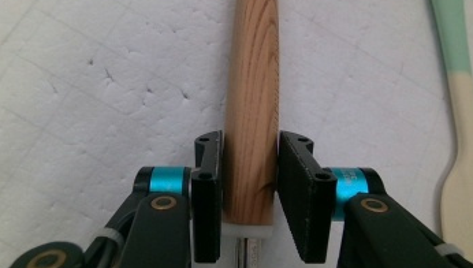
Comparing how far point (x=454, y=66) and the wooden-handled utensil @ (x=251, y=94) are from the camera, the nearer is the wooden-handled utensil @ (x=251, y=94).
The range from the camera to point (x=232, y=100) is 9 centimeters.
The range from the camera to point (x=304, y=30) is 14 centimeters.
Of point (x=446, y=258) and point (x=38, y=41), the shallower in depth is point (x=446, y=258).
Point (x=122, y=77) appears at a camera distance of 12 centimeters.
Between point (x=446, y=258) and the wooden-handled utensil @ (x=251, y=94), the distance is 6 centimeters.
